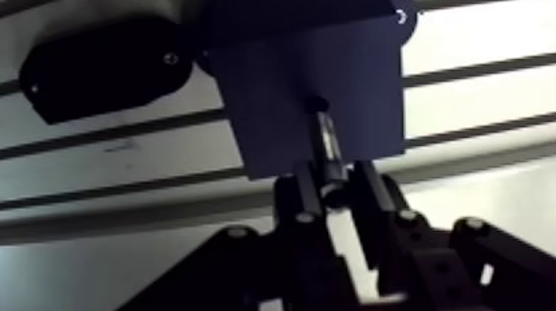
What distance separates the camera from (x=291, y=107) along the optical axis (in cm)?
21.3

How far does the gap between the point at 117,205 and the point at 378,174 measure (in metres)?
0.24

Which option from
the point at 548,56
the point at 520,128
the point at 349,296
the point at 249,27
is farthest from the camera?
the point at 520,128

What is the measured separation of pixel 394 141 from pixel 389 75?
0.120 feet

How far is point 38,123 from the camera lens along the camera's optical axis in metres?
0.30

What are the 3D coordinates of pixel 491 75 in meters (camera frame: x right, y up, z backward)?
(0.131, 0.047, -0.292)

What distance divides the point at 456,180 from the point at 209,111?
0.568 feet

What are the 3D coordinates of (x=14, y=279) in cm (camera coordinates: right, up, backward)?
(-23.3, -11.3, -40.5)

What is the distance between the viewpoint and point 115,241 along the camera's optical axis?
36.4 cm

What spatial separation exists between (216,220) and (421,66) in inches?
6.71

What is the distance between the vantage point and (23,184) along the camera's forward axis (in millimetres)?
338

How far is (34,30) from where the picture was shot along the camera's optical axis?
10.06 inches

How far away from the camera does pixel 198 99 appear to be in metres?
0.29

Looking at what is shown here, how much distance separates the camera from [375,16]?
7.36 inches

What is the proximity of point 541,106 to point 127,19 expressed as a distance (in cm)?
26.5

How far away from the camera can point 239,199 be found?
356 millimetres

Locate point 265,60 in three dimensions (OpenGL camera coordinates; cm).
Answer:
(-0.5, 3.6, -19.6)

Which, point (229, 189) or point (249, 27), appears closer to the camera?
point (249, 27)

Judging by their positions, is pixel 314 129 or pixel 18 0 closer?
pixel 314 129

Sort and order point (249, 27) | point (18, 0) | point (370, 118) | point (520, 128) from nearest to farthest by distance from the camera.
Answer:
point (249, 27) < point (370, 118) < point (18, 0) < point (520, 128)

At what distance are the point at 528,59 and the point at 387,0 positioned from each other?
14.9 centimetres

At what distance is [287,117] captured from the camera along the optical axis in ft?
0.71
